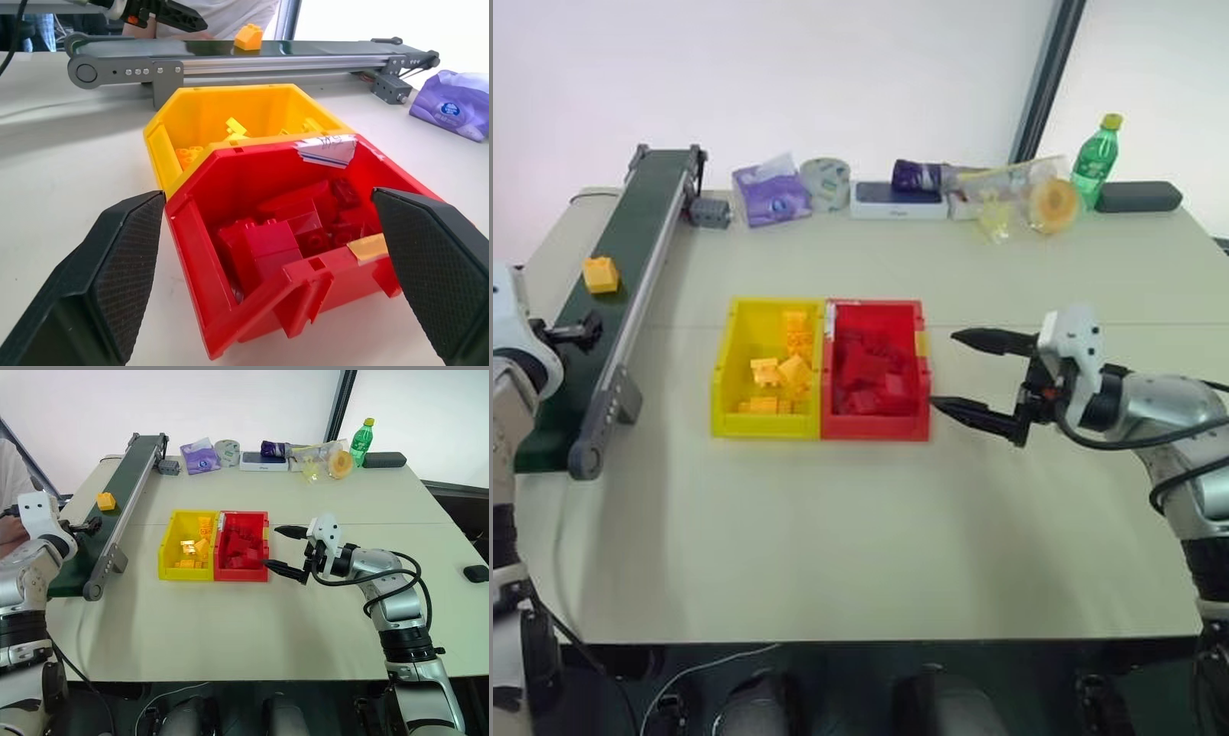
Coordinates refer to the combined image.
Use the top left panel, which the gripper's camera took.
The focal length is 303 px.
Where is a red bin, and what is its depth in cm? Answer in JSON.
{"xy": [252, 236], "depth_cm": 17.1}
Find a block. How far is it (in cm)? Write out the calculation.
Location: (249, 36)
Opposite edges: (235, 34), (262, 39)
Size in the image = √((262 − 235)² + (39 − 34)²) = 27 px
Real size ≈ 4.3 cm
Depth = focal length × real size / size in the image = 303 × 4.3 / 27 = 48.3 cm
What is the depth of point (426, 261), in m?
0.07
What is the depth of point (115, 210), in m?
0.08
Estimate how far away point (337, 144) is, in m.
0.25
